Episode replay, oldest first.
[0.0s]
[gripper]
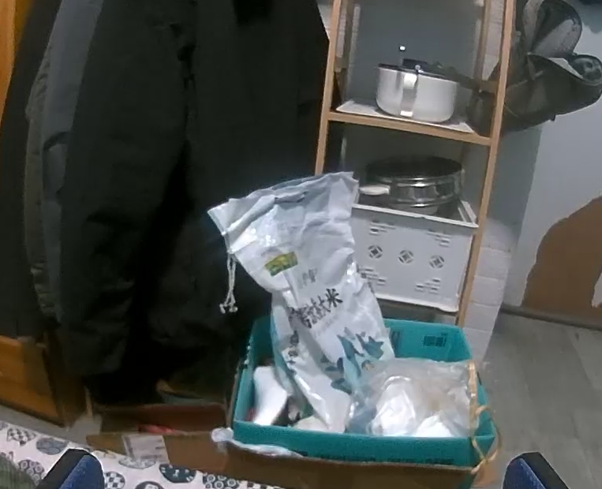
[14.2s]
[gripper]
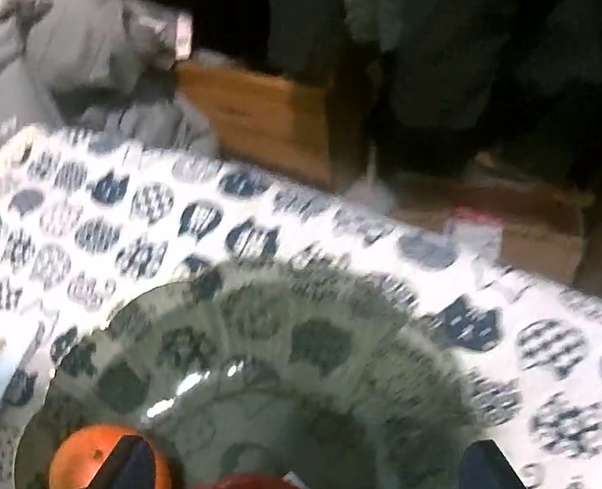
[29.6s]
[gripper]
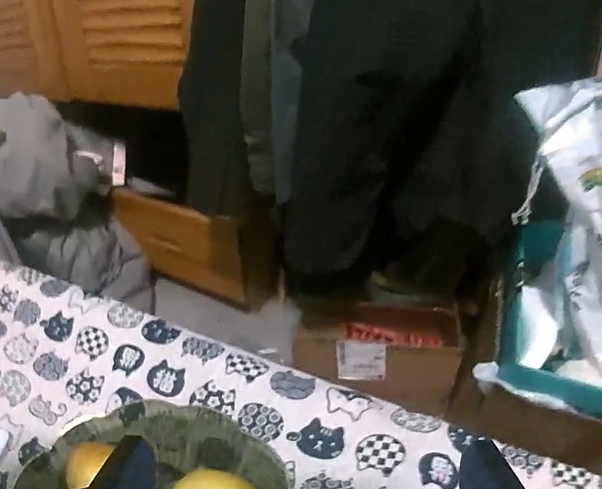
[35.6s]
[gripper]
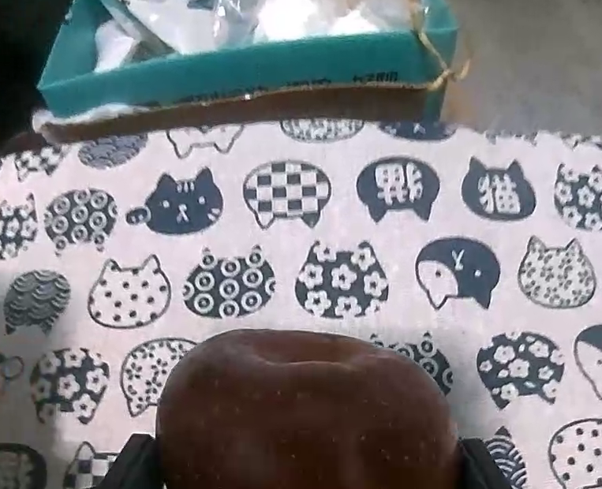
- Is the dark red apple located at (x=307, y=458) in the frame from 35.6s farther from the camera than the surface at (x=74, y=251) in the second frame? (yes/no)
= no
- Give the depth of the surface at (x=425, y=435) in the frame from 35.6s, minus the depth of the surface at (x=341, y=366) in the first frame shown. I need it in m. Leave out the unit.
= -0.550
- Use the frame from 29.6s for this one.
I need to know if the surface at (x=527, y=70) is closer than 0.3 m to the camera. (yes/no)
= no
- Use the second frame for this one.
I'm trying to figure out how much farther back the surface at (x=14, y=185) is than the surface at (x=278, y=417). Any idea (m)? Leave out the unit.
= 0.154
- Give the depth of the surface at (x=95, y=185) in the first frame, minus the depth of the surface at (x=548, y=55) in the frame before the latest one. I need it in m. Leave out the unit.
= 0.139
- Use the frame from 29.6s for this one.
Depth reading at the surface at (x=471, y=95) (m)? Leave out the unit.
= 0.519
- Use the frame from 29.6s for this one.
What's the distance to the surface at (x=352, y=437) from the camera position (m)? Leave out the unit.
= 0.372
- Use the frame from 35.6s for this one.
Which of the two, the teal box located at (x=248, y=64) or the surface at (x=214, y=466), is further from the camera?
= teal box located at (x=248, y=64)
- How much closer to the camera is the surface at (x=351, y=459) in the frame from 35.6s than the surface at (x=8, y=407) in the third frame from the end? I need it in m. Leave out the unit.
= 0.210
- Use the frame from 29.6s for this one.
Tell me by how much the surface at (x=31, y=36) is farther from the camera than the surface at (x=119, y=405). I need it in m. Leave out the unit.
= 0.392
